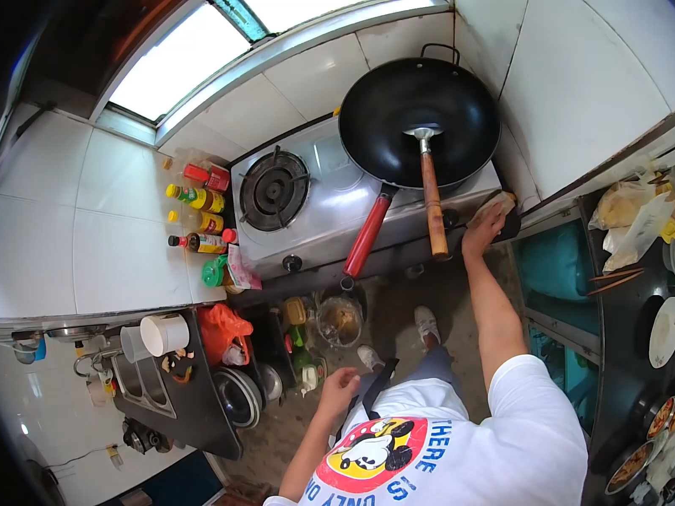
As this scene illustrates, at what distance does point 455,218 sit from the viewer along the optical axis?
0.55m

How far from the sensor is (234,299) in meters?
0.85

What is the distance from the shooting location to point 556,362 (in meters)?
0.82

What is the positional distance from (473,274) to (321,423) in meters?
0.41

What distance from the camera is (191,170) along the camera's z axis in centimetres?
68.6

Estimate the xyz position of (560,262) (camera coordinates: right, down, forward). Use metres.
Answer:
(0.742, 0.028, 0.631)

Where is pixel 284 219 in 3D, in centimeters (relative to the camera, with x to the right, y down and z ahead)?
(-14.4, -8.8, 68.1)

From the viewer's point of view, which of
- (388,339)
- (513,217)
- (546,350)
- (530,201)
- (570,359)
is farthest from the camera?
(388,339)

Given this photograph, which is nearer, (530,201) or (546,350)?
(530,201)

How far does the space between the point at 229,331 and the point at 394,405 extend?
0.64m

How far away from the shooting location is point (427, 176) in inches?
16.58

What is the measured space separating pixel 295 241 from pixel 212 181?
1.261ft

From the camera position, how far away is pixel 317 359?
136.7cm

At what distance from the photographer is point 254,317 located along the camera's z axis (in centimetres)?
114.8

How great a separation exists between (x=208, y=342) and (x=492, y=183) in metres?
0.97

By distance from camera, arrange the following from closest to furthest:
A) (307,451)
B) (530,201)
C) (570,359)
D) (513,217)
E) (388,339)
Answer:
1. (307,451)
2. (530,201)
3. (513,217)
4. (570,359)
5. (388,339)

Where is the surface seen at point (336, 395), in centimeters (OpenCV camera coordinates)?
(-0.7, 27.5, 44.7)

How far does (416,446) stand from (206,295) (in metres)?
0.75

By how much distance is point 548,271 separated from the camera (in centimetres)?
72.8

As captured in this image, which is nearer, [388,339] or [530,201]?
[530,201]

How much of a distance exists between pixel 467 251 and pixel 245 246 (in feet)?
1.99

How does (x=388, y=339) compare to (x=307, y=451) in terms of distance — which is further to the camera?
(x=388, y=339)

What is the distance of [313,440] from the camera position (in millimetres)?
378
